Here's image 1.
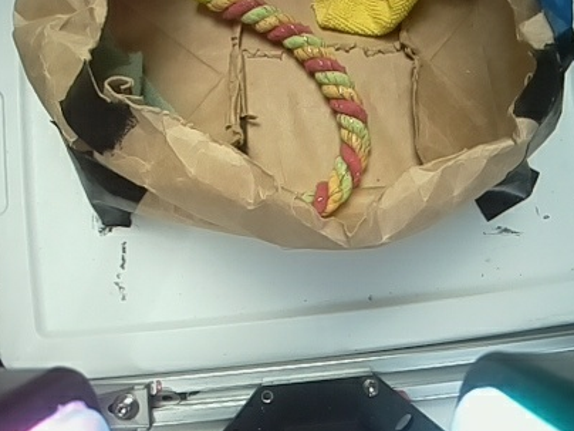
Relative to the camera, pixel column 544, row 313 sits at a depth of 28.9 cm.
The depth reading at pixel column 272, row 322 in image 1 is 28.8 cm.
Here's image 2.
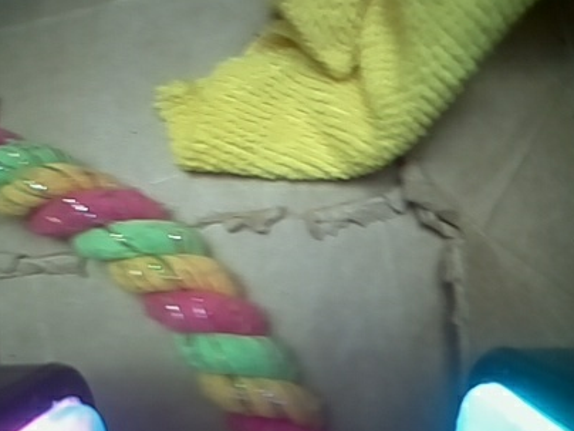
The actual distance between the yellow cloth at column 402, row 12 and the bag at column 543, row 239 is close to 6.5 cm.
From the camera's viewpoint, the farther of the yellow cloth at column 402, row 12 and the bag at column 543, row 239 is the bag.
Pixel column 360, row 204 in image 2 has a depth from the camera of 11.2 cm.
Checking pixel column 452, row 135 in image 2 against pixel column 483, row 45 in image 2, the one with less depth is pixel column 483, row 45 in image 2.
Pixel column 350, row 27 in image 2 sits 9.5 cm from the camera.
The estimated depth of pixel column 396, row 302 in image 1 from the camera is 29.0 cm.
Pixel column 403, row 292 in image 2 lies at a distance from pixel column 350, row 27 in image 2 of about 6.0 cm.
